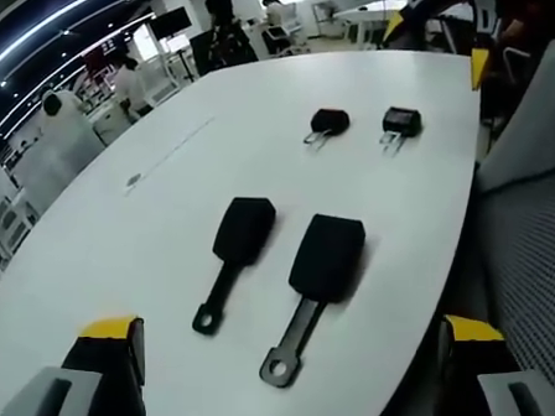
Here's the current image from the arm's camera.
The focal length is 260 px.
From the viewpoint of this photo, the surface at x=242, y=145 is 0.45 meters away.
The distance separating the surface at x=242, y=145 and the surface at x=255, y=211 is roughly 0.21 meters.
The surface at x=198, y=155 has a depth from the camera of 0.48 meters.
